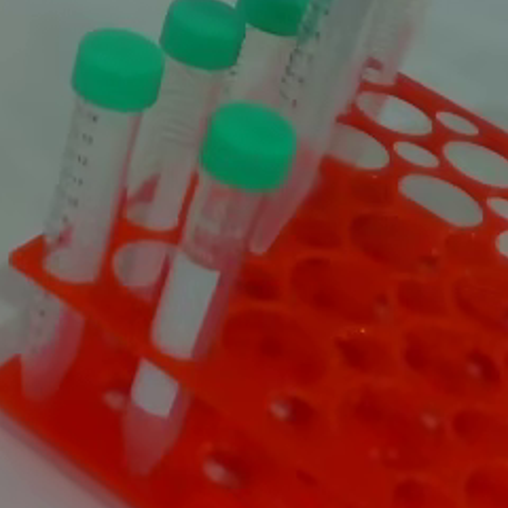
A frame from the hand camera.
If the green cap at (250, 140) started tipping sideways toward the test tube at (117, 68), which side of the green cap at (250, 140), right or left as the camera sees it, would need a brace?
left
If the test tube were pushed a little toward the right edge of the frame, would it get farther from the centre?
no
